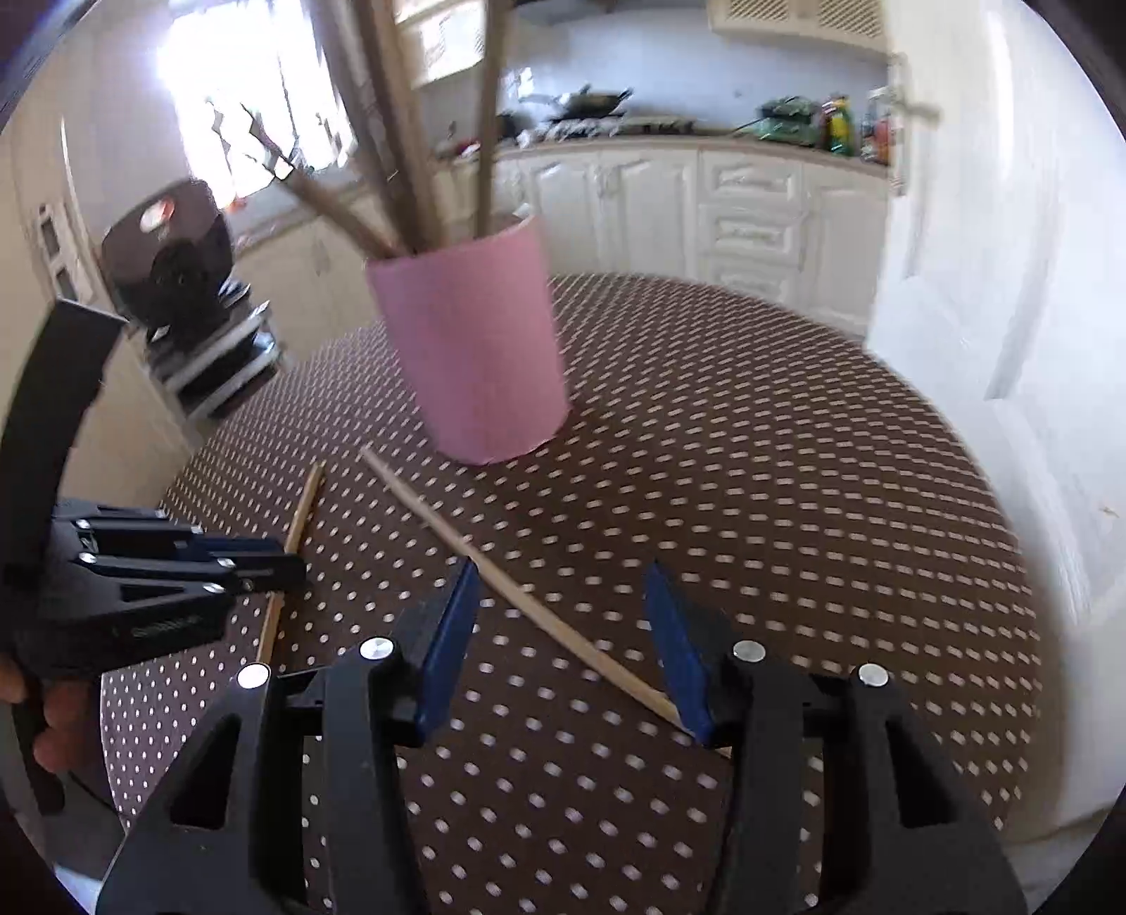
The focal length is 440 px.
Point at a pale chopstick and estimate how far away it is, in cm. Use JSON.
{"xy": [314, 478], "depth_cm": 23.1}
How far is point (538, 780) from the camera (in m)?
0.113
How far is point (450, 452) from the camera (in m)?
0.225
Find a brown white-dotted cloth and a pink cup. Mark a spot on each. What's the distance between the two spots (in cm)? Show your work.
Brown white-dotted cloth: pixel (737, 443), depth ≈ 21.2 cm
Pink cup: pixel (466, 312), depth ≈ 16.3 cm
Offset in the image plane ≈ 13.7 cm
Depth offset = 21.2 − 16.3 = 4.9 cm
Straight-line distance = √(offset in the image plane² + depth offset²) = √(13.7² + 4.9²) = 14.5 cm
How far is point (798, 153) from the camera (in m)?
1.050
